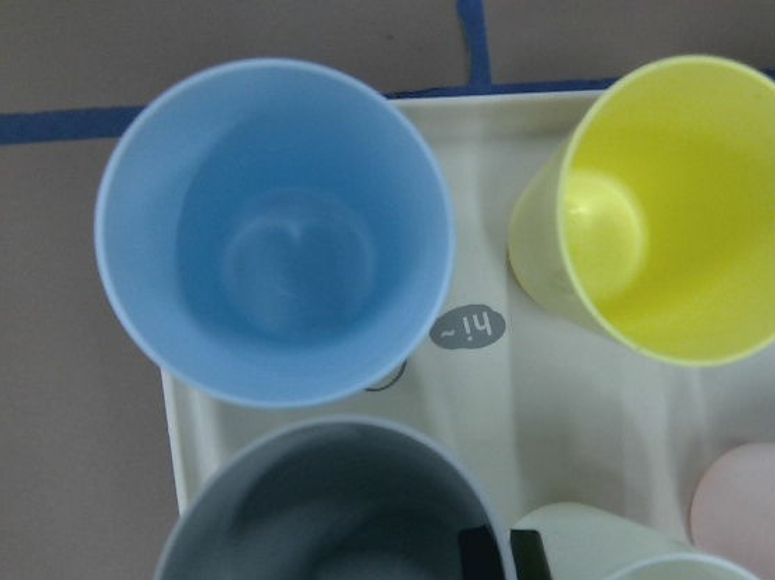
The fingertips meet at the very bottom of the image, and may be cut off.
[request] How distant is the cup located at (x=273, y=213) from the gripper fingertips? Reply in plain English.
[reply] The distance separating the cup located at (x=273, y=213) from the fingertips is 134 millimetres.
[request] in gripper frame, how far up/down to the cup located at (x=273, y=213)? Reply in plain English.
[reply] The up/down offset of the cup located at (x=273, y=213) from the tool axis, in the gripper frame, is 92 millimetres up.
